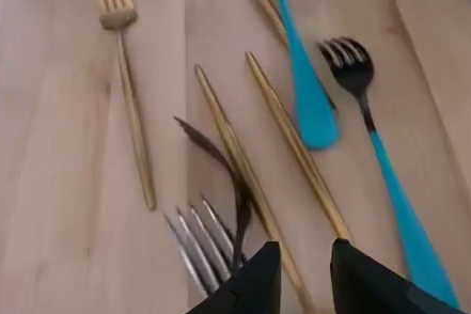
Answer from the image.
How should the gripper move sideways to line up with the silver fork at (x=199, y=245): to the left or to the right?
Answer:
Left
Tell me: right or left, which direction moves the gripper toward the gold handle at (x=244, y=162)?
Answer:
Left
Compared with the silver fork at (x=199, y=245), is the gold handle at (x=244, y=162) down or up in the picture?
Answer:
Up
moving the gripper 1 inch forward: do the fingertips end up past the gold handle at (x=244, y=162)? (Y/N)
Answer:
N
Looking at this image, if the gripper moves 0.9 inches forward, will the fingertips travel beyond the silver fork at (x=199, y=245)? (Y/N)
Answer:
N
